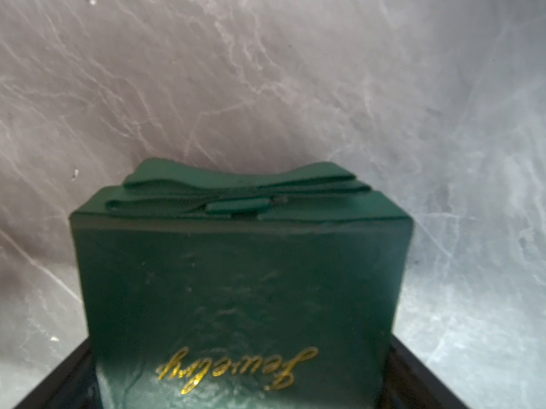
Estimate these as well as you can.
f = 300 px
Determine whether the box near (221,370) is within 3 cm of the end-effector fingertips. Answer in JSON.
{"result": true}

